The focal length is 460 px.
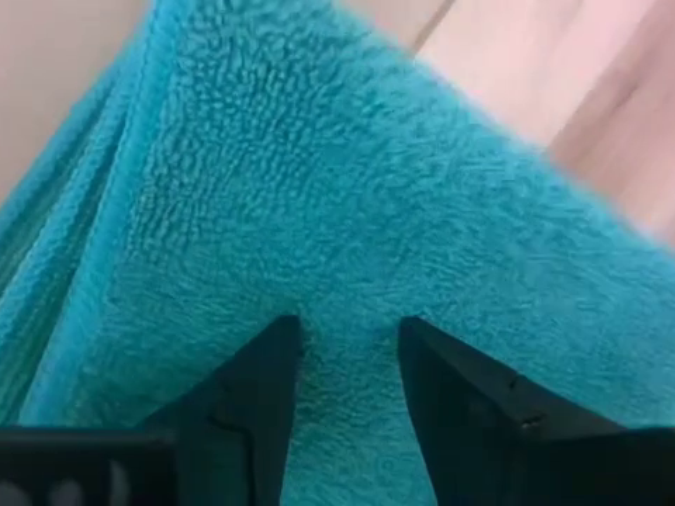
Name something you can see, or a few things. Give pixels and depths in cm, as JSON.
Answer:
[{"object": "folded teal towel", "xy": [346, 302], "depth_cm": 11.1}]

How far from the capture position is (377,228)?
0.361ft

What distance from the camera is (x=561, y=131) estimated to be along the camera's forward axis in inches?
5.00

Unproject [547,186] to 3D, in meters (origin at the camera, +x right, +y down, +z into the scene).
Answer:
(0.053, -0.017, 0.120)

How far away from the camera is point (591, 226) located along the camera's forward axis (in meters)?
0.125

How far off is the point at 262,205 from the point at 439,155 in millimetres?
44

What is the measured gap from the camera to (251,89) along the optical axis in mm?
98

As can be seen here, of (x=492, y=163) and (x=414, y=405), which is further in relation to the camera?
(x=492, y=163)

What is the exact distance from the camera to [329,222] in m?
0.107

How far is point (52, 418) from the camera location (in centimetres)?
9.6

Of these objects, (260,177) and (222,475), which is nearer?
(222,475)

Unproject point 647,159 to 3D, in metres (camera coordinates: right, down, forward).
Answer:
(0.088, -0.027, 0.136)

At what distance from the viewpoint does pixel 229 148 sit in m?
0.099

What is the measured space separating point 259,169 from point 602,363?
0.110 m

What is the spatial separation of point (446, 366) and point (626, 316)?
0.082 metres

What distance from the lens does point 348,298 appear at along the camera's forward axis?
11.1 cm

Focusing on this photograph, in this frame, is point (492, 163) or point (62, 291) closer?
point (62, 291)
